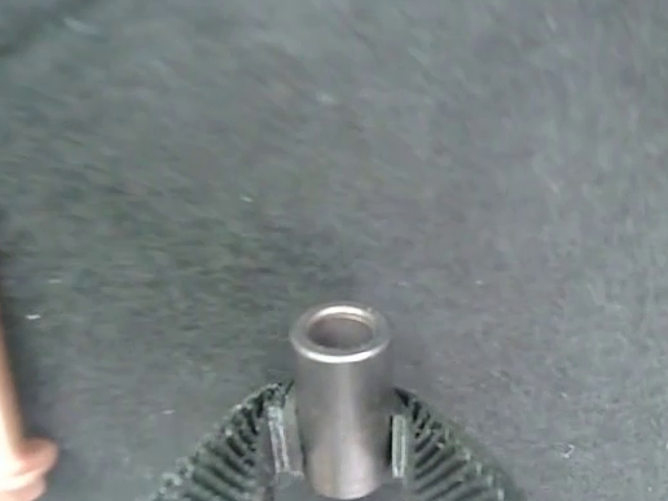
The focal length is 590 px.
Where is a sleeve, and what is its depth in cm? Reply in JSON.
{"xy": [338, 374], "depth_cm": 10.4}
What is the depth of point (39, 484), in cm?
13.8
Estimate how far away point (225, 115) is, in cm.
11.6
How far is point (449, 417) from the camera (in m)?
0.141
